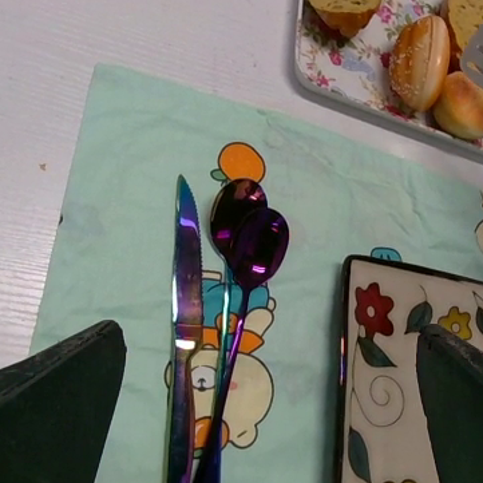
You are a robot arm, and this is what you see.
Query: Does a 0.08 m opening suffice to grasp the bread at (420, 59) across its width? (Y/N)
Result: Y
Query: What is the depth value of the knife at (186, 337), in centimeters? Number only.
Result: 33.3
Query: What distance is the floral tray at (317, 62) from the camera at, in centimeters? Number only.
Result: 43.2
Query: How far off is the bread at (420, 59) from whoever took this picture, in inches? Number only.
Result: 16.6
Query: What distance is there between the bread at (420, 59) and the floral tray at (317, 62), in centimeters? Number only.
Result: 8.3
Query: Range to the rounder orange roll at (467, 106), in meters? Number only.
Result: 0.445
